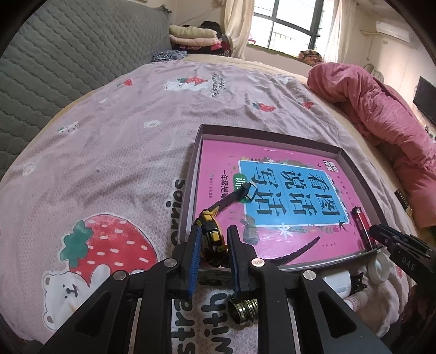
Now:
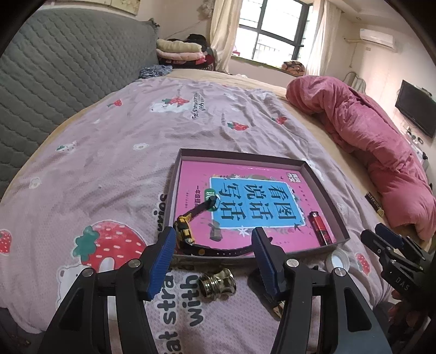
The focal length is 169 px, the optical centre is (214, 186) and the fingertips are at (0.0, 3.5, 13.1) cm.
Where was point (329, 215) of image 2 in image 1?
[371, 212]
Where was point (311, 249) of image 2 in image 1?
[356, 252]
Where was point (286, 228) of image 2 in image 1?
[331, 227]
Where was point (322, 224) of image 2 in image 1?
[366, 222]
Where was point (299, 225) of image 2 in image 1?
[344, 223]
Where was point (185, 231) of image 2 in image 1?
[213, 235]
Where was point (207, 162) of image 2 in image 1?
[234, 142]
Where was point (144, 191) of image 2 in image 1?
[154, 175]
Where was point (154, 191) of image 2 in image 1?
[167, 176]
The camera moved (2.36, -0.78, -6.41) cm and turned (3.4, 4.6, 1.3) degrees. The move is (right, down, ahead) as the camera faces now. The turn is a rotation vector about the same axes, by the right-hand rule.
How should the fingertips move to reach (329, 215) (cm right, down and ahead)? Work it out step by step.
Same point in image 1: (371, 212)
Lens distortion: too large to triangulate
Estimated depth ≈ 26.7 cm
Right of the camera ≈ 22.2 cm
Down from the camera ≈ 5.6 cm
From the fingertips = (right, down, depth) - fingertips = (22.2, 5.6, 26.7) - (0.0, 3.5, 13.1) = (22.2, 2.1, 13.6) cm
Between the fingers? no
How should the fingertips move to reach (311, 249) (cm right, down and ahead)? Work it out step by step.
Same point in image 1: (356, 252)
Lens distortion: too large to triangulate
Estimated depth ≈ 19.3 cm
Right of the camera ≈ 13.3 cm
Down from the camera ≈ 8.6 cm
From the fingertips = (right, down, depth) - fingertips = (13.3, 8.6, 19.3) - (0.0, 3.5, 13.1) = (13.3, 5.1, 6.2) cm
Between the fingers? no
